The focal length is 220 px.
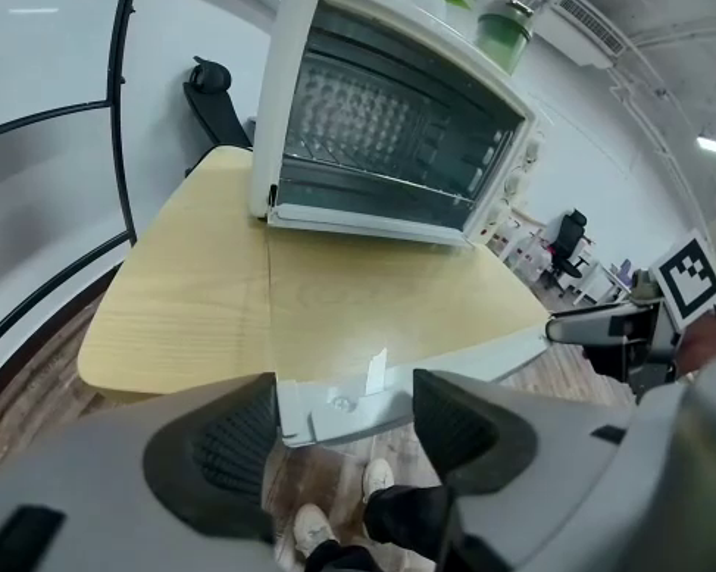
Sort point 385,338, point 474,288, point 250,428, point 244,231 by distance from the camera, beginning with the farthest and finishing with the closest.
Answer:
point 474,288 → point 244,231 → point 385,338 → point 250,428

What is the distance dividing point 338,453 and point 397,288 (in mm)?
745

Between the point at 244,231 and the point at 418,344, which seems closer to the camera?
the point at 418,344

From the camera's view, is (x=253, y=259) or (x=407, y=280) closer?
(x=253, y=259)

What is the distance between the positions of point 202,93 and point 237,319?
1.185 metres

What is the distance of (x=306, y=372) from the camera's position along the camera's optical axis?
155 mm

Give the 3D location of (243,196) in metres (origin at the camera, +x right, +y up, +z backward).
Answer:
(-0.173, 0.134, -0.292)

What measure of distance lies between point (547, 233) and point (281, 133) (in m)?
4.028

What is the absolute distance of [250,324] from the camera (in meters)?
0.165

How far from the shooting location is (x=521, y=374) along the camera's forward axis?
1.247 metres

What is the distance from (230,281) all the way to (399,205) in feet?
0.767

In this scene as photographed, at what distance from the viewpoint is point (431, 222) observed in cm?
33.7

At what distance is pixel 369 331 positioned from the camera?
0.656 feet

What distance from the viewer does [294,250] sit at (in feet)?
0.796

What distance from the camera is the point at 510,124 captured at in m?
0.250

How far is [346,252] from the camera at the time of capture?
27.2 cm

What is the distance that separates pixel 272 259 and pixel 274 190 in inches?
2.95

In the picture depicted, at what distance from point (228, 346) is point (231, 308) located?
0.115 ft

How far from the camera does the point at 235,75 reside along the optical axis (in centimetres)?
87.2

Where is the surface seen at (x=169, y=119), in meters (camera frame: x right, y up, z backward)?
(-0.889, 0.769, -0.663)

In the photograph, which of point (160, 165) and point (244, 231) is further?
point (160, 165)

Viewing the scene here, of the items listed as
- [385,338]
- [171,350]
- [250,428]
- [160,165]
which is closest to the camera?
[250,428]

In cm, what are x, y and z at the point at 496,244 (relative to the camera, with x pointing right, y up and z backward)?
(198.5, 55.4, -287.1)
